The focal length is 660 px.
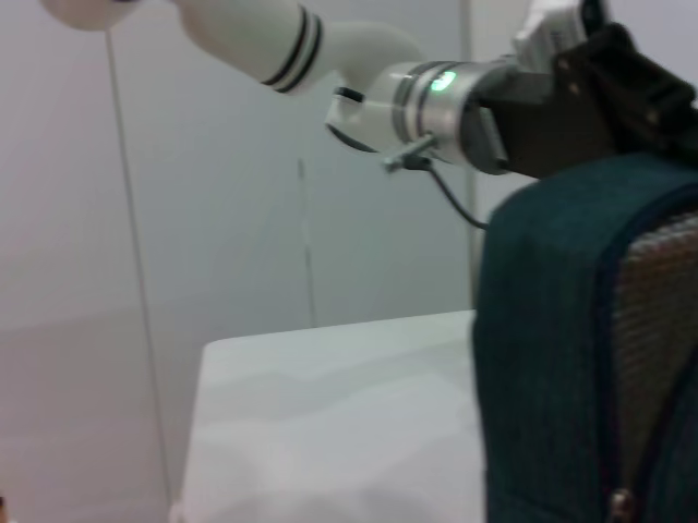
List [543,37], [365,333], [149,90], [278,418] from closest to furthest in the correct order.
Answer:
[543,37] → [278,418] → [365,333] → [149,90]

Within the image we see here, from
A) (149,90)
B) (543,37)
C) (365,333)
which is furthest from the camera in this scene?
(149,90)

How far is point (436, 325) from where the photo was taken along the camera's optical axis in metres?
0.76

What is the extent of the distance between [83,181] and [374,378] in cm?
99.5

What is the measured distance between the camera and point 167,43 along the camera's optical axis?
135.2cm

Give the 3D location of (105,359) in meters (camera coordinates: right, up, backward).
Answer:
(-0.552, -0.209, -1.462)

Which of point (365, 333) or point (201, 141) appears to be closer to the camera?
point (365, 333)

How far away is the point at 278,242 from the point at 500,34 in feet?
2.02

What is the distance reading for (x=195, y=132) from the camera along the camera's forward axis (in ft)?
4.55

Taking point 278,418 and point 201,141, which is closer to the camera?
point 278,418

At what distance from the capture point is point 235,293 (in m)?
1.46

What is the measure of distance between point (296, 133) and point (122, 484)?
891 millimetres

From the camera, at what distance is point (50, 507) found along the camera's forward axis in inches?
59.96

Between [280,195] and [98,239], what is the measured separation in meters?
0.40

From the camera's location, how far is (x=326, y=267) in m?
1.46

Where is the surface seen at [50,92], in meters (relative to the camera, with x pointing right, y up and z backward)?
(-0.616, 0.347, -1.343)

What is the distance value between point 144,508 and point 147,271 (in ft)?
1.84

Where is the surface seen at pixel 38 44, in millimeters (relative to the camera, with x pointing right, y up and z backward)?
(-631, 437, -1324)

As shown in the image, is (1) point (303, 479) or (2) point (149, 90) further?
(2) point (149, 90)

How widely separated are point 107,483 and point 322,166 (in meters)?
0.87

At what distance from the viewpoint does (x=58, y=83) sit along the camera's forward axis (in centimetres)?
134.2

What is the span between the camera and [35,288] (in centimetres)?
141.6

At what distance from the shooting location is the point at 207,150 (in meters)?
1.40
